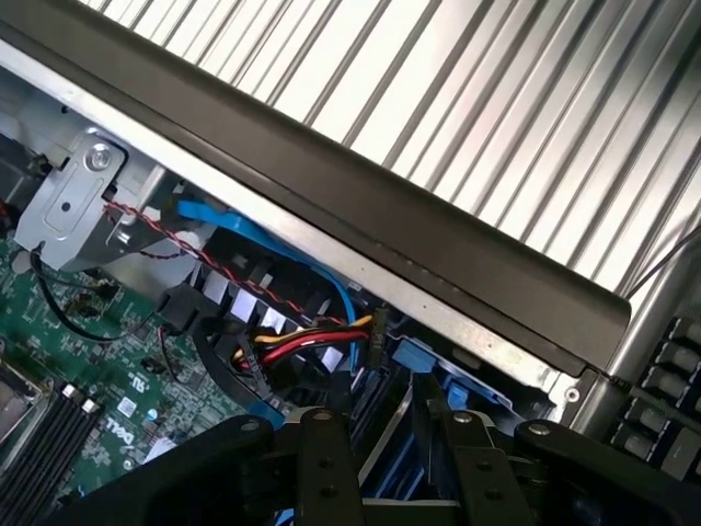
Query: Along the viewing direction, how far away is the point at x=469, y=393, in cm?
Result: It's 20.1 cm away.
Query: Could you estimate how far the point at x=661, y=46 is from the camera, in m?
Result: Approximately 0.346 m.
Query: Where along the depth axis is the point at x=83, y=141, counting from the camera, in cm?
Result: It's 27.8 cm away.
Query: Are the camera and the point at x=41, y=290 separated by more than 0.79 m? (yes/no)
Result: no
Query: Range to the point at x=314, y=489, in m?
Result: Maybe 0.075 m.
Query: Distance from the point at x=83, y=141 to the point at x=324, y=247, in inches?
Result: Around 8.1 in, point to point.
